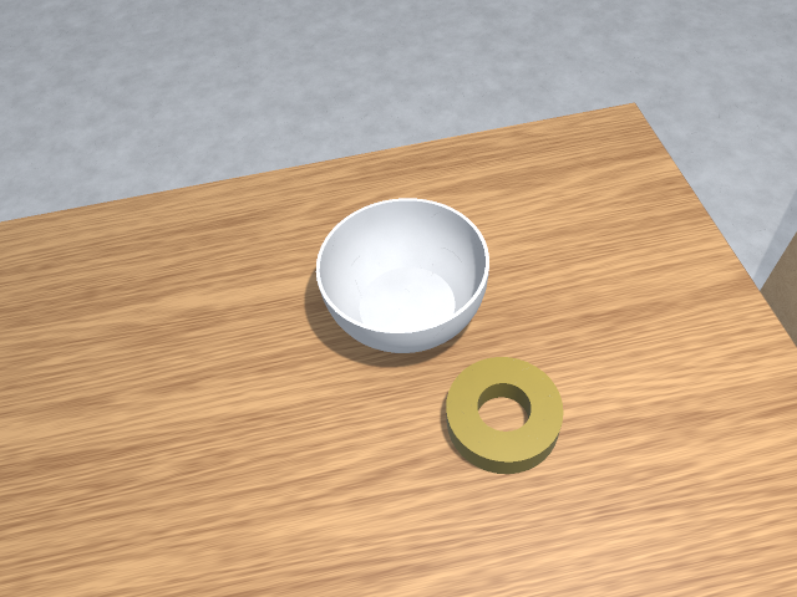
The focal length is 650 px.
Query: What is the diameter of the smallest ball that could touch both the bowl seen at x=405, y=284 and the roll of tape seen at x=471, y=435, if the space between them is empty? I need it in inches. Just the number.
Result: 0.8
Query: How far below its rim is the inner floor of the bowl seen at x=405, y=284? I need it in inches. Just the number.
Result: 1.9
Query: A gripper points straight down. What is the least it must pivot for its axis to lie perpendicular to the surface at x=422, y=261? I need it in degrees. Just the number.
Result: 43
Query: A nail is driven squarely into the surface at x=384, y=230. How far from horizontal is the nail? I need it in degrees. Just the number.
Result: 17
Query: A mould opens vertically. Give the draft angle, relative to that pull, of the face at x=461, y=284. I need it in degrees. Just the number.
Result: 42
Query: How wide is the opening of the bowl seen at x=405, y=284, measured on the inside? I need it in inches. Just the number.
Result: 4.2
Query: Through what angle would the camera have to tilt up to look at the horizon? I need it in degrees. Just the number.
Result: 54
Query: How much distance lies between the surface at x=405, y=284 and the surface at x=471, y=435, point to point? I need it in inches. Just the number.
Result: 5.2
